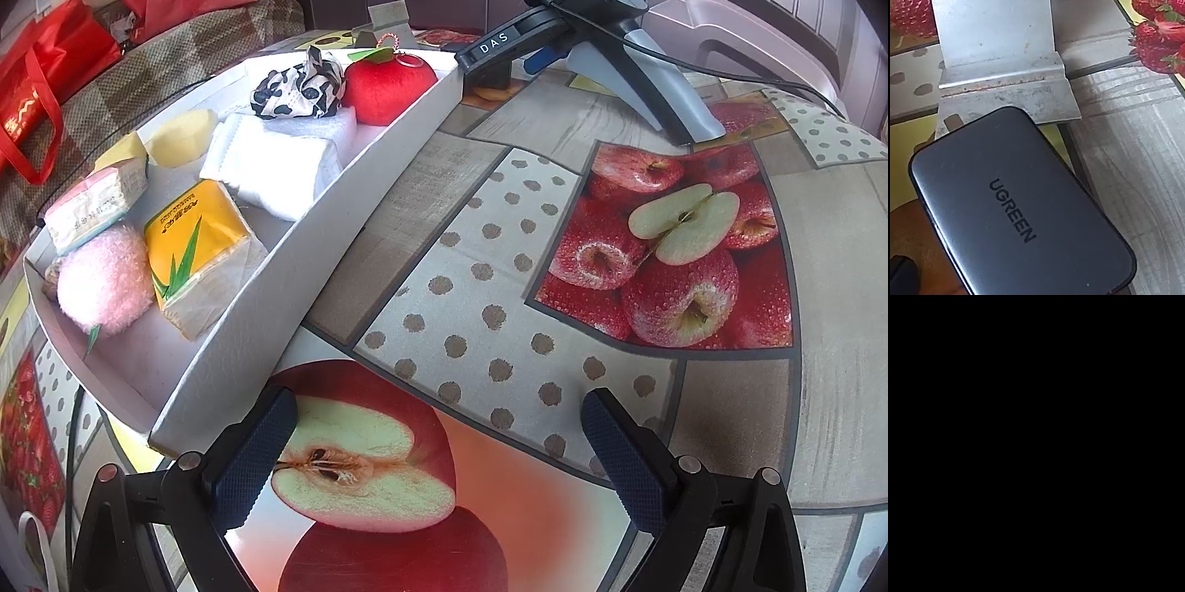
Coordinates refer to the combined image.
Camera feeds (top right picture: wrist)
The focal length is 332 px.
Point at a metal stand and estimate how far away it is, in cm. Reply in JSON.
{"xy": [991, 14], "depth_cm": 13.6}
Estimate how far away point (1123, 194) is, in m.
0.12
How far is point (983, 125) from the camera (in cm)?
9.6
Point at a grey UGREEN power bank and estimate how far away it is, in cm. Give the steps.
Position in the image: (1021, 224)
Edge pixels: (952, 266), (1079, 180)
Size in the image = sqrt((1079 - 952)**2 + (266 - 180)**2) = 153 px
Actual size ~ 4.0 cm
Distance from the camera = focal length * actual size / size in the image = 332 * 4.0 / 153 = 8.7 cm
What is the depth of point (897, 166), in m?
0.13
